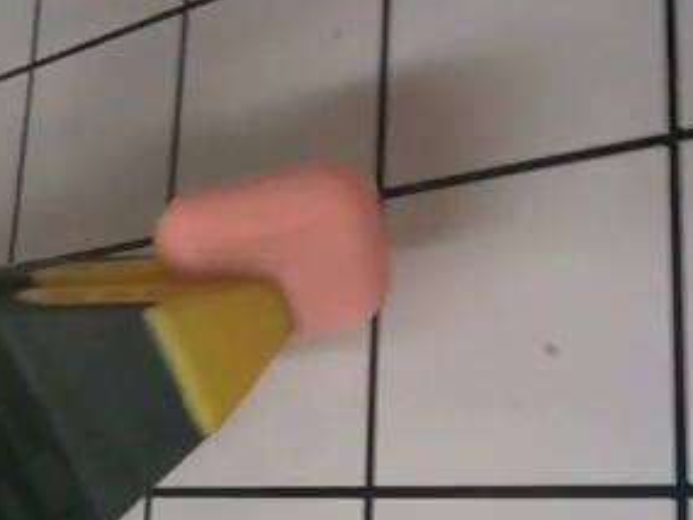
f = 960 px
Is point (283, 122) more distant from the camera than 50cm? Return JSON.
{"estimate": false}
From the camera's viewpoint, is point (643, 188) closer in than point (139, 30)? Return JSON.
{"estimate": true}
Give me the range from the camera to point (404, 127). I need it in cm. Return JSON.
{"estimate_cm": 33.3}
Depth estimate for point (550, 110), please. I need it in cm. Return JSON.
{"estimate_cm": 30.2}
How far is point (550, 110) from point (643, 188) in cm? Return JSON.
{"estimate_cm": 4.2}
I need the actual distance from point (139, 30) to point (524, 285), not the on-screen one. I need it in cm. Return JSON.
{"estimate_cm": 22.5}
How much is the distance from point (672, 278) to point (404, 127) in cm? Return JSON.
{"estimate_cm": 10.9}
